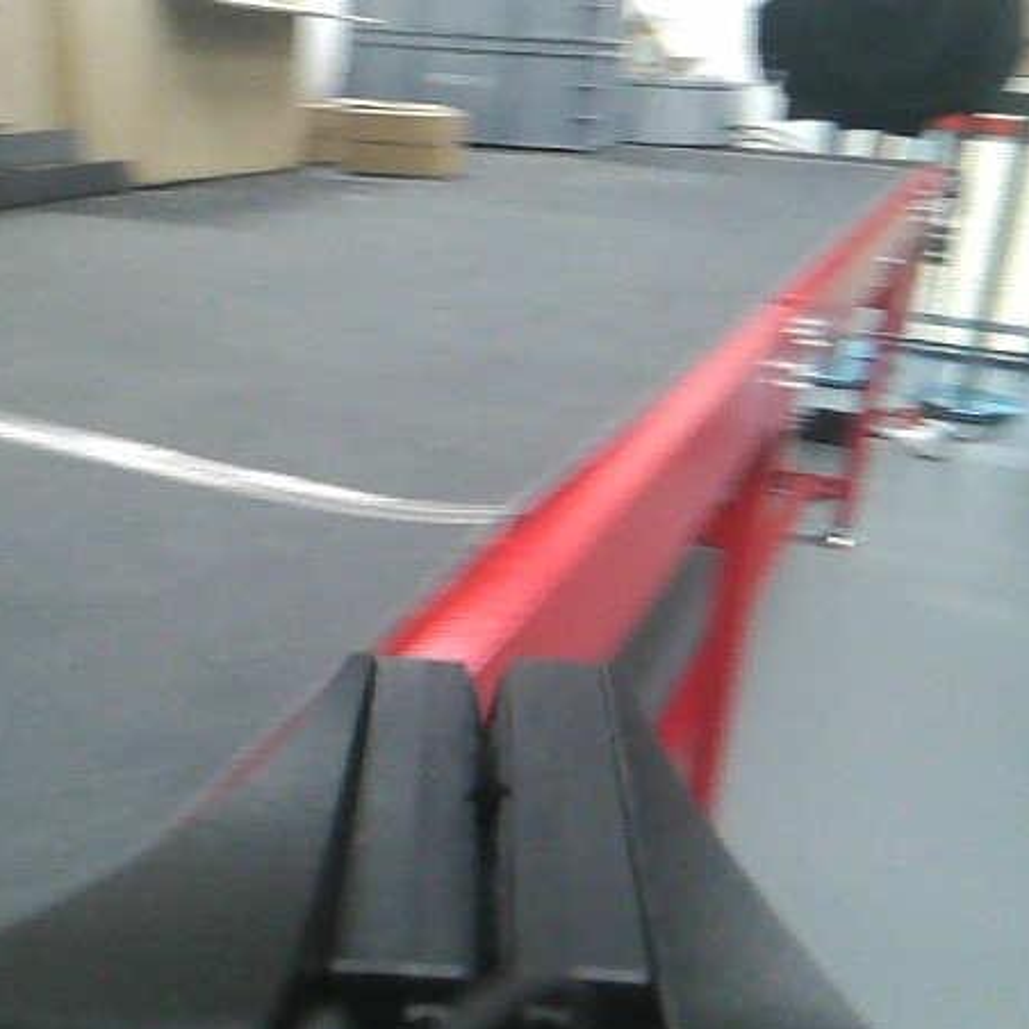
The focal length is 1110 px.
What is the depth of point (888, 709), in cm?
217.2
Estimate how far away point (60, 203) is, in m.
1.286
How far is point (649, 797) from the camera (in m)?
0.096
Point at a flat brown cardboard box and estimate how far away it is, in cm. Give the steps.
Pixel: (385, 140)
Opposite edges: (341, 135), (462, 143)
Apparent size = sqrt((462 - 341)**2 + (143 - 135)**2) = 121 px
Real size ~ 19.6 cm
Distance = focal length * real size / apparent size = 1110 * 19.6 / 121 = 179.8 cm
